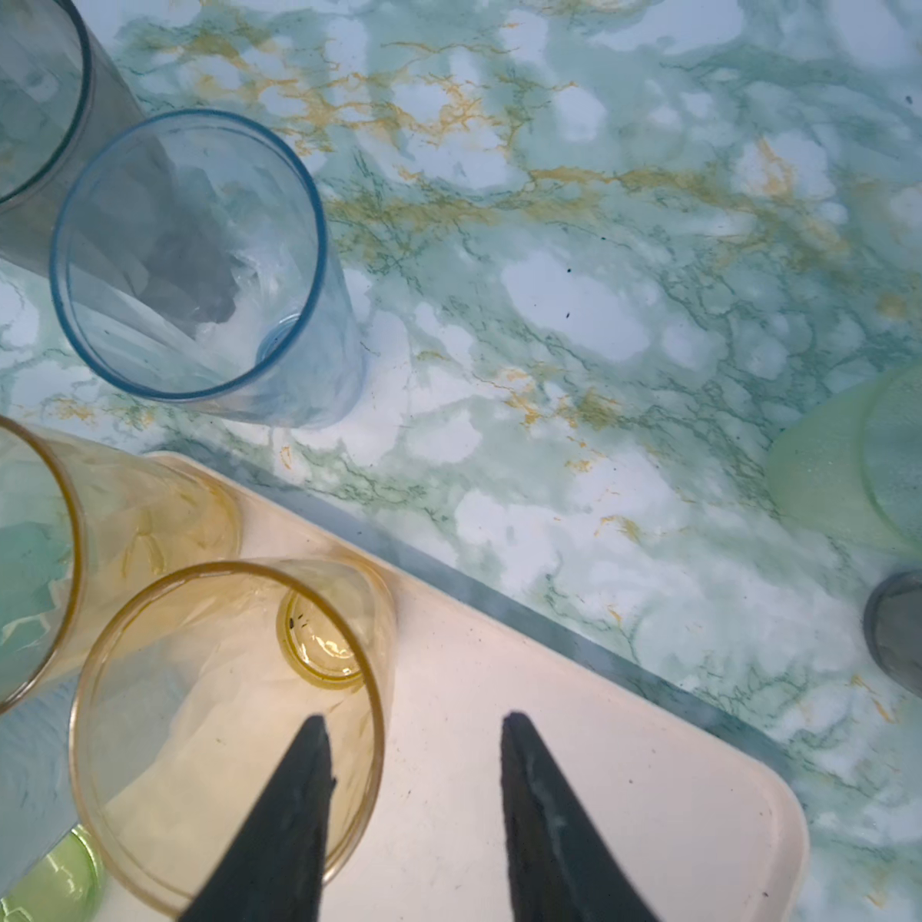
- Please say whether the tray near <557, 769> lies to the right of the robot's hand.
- Yes.
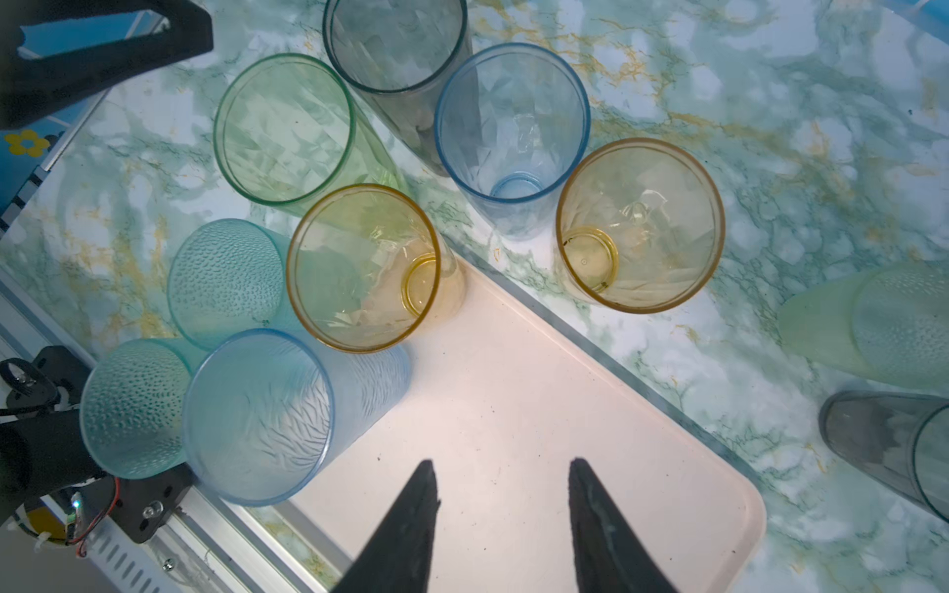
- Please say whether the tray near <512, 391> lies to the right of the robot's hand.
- Yes.
